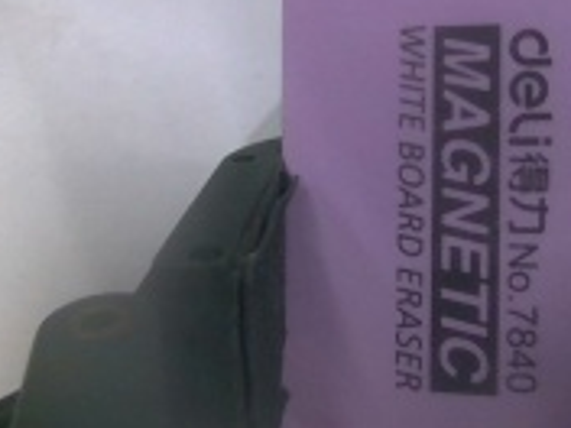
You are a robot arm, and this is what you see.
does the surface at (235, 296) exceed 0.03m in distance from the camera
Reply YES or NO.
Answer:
YES
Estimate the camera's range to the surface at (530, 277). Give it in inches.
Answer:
2.9
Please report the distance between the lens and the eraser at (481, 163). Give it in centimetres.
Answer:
7.4
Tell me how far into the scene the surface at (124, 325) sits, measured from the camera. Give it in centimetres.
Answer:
6.9
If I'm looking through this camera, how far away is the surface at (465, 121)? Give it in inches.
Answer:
3.0
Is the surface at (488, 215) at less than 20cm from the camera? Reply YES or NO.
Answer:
YES
